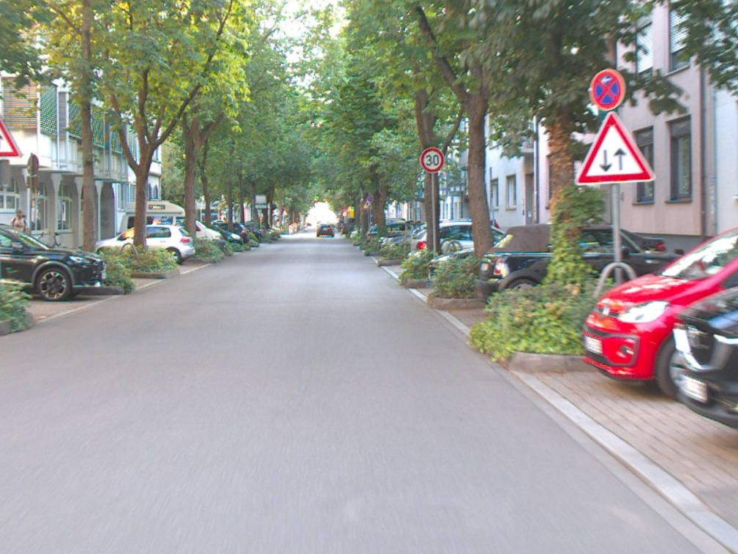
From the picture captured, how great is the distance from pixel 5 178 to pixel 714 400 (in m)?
37.7

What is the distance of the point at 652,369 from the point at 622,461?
2.40 m

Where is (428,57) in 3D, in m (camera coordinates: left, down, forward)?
(-1.28, -4.43, 24.82)

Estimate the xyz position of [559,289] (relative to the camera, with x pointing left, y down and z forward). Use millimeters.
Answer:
(-2177, 133, 13554)

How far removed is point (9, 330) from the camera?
673 inches

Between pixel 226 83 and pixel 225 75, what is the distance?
8.48ft

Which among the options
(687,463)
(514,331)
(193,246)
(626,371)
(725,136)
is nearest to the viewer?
(687,463)

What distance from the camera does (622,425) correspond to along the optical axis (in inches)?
355

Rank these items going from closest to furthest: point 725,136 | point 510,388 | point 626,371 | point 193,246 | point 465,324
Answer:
point 626,371
point 510,388
point 465,324
point 725,136
point 193,246

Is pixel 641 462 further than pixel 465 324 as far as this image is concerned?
No

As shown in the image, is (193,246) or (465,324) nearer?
(465,324)

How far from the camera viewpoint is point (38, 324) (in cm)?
1864

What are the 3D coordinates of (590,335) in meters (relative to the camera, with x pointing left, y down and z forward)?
(-2.02, 0.51, 10.88)

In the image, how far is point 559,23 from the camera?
1317 cm

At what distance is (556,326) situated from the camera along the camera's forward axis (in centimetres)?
1248

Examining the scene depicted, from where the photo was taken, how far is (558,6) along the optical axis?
1236cm

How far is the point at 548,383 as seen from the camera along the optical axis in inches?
445

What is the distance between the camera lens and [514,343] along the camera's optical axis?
1259cm

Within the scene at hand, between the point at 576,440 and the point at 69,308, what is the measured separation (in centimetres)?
1560

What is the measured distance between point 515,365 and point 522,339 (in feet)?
0.87

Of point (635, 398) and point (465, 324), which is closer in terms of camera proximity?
point (635, 398)

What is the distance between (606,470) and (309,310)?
1322 cm

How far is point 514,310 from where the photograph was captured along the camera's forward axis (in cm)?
1329
